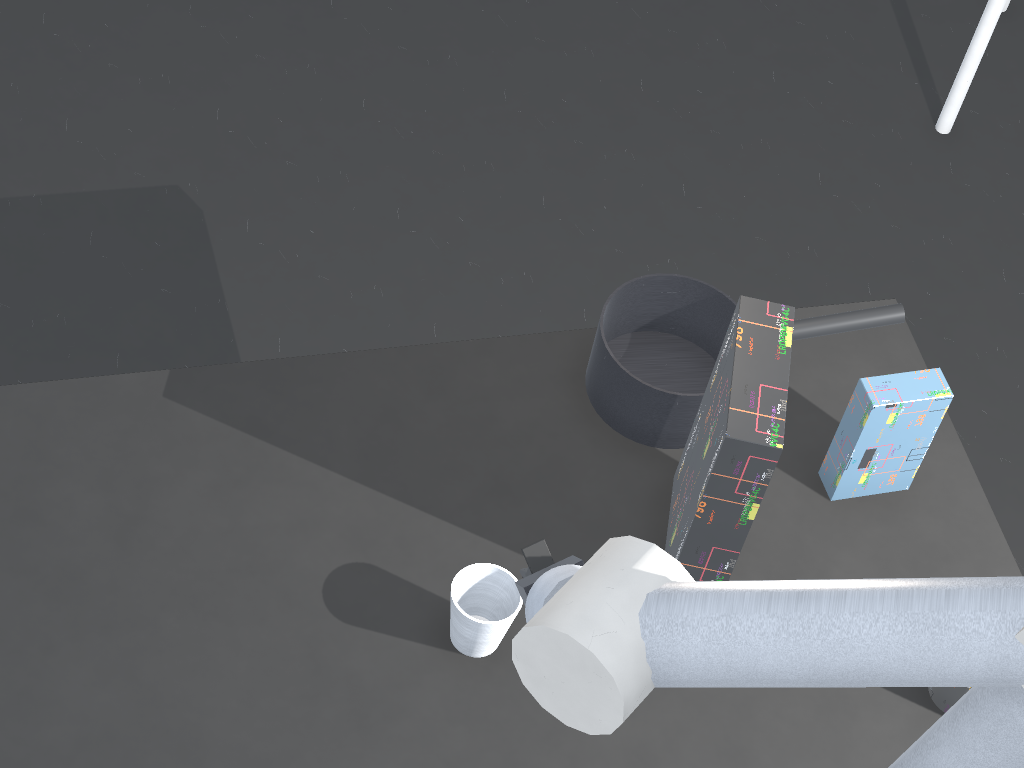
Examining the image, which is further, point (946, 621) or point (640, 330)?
point (640, 330)

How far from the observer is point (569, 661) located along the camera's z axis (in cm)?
178.2

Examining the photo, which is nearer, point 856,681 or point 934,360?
point 856,681

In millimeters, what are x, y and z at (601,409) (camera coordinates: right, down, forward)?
(96, 27, 2707)

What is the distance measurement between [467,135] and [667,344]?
1.57 m

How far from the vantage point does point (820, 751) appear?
249.3cm

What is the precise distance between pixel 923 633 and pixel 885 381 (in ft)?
2.94

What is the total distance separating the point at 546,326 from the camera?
13.312ft

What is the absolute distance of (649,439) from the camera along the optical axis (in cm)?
269.2

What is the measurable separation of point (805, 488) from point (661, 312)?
25.4 cm

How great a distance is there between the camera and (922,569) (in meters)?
2.66

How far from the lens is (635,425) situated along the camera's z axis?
2683 mm

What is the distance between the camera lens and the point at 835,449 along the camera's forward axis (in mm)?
2669

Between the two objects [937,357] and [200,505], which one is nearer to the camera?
[200,505]

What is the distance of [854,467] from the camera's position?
265.5 cm

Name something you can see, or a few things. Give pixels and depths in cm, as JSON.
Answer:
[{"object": "cup", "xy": [482, 608], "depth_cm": 251.3}]

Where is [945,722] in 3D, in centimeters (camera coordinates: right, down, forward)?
(32.0, 25.0, 186.3)

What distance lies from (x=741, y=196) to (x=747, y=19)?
0.45m
